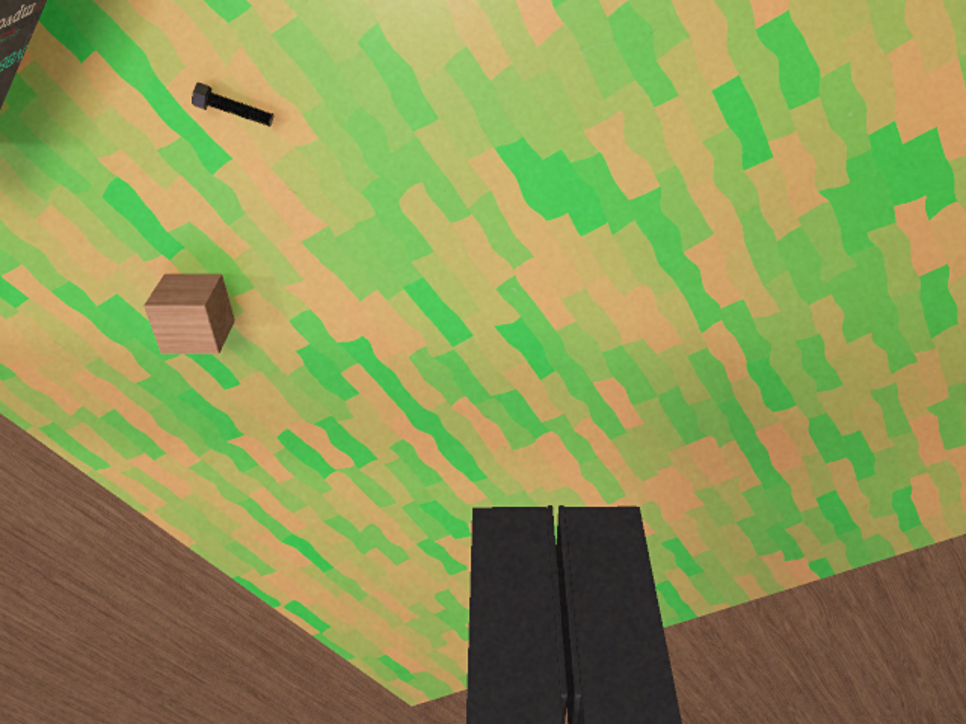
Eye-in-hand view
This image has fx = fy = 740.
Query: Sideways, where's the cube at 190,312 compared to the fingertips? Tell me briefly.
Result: That's 15 centimeters left.
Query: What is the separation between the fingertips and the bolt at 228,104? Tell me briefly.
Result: roughly 24 centimeters
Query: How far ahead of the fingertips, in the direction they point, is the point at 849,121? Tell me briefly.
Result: Roughly 22 centimeters ahead of the tips.
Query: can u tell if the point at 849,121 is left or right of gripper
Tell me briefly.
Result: Right, I think.
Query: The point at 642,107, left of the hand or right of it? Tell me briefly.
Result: Right for the point at 642,107.
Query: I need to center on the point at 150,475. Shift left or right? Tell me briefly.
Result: I'd say left.
